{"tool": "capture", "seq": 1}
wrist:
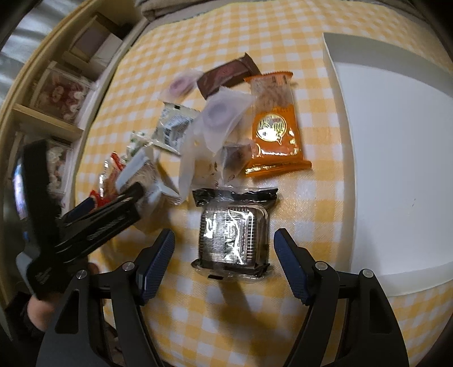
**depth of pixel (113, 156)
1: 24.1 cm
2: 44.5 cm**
1: 24.1 cm

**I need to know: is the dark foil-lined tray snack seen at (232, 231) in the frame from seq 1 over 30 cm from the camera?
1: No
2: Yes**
1: No

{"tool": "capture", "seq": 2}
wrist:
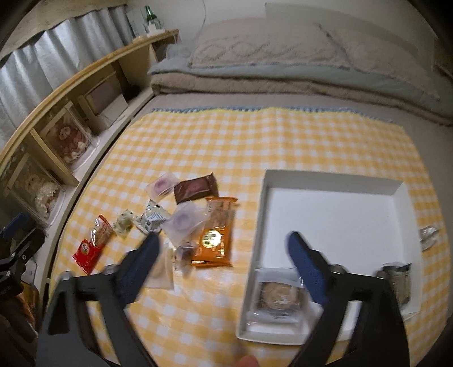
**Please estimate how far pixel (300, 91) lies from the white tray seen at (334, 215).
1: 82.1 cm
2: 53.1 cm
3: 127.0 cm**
2: 53.1 cm

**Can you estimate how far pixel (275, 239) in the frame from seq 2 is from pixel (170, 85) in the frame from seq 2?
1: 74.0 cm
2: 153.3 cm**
1: 74.0 cm

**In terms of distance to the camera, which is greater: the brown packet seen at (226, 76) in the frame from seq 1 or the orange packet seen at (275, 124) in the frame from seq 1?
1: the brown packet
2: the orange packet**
1: the brown packet

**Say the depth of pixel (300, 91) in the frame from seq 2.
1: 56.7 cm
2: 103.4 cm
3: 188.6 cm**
1: 56.7 cm

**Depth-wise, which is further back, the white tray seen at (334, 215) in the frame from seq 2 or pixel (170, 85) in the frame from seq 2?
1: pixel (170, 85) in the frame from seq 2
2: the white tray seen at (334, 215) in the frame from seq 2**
1: pixel (170, 85) in the frame from seq 2

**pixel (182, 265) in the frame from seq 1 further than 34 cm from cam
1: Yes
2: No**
2: No

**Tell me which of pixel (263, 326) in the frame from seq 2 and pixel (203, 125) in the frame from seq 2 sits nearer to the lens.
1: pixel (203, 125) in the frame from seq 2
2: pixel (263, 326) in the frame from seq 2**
2: pixel (263, 326) in the frame from seq 2

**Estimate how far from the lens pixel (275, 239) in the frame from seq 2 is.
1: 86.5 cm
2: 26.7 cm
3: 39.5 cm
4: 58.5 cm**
2: 26.7 cm

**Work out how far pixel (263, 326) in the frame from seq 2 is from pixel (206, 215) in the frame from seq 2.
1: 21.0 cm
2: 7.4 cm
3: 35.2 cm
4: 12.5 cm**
1: 21.0 cm

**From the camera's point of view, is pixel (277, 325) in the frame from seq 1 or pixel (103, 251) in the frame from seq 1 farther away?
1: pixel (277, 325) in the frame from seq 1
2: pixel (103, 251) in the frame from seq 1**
2: pixel (103, 251) in the frame from seq 1

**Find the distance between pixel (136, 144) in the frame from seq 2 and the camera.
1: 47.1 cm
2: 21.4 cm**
1: 47.1 cm

